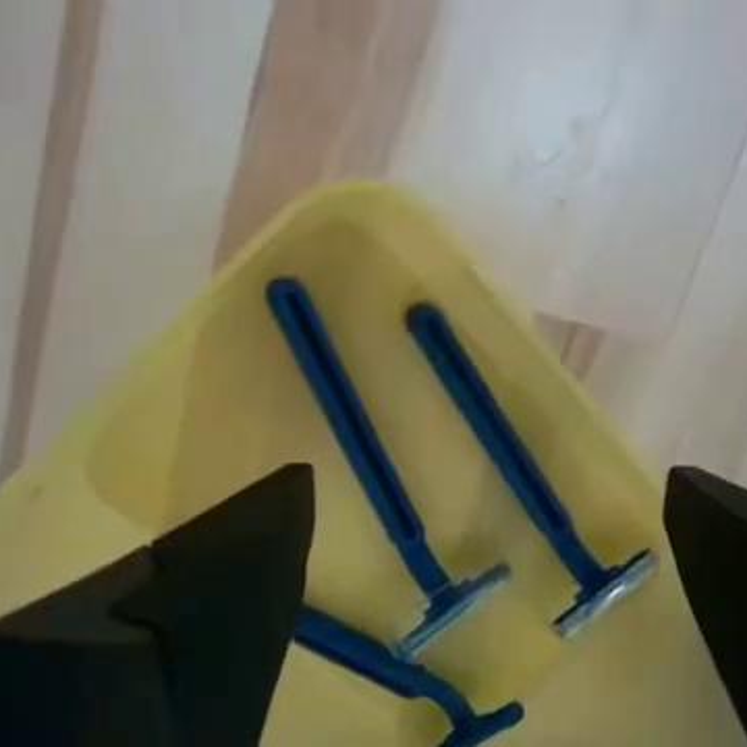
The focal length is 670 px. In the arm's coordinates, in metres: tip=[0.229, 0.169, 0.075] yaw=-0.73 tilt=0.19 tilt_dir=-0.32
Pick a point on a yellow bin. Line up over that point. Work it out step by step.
Yellow bin: pixel (181, 445)
Going straight down, the gripper lands at: (413, 356)
Gap right in the picture ≈ -0.066 m
Gap up in the picture ≈ -0.023 m
Picture right, in the arm's axes = (cos(yaw), sin(yaw)) = (cos(-0.73), sin(-0.73)) = (0.745, -0.667)
Picture up, in the arm's axes = (-sin(yaw), cos(yaw)) = (0.667, 0.745)
Move = gap right × picture right + gap up × picture up = -0.066 × (0.745, -0.667) + (-0.023) × (0.667, 0.745) = (-0.065, 0.027) m
Target = tip + move = (0.229, 0.169) + (-0.065, 0.027) = (0.164, 0.196) m
Length of the move = √((-0.065)² + 0.027²) = 0.070 m
Lined up before moving (within 0.02 m)? 0.070 ≥ 0.02, so no
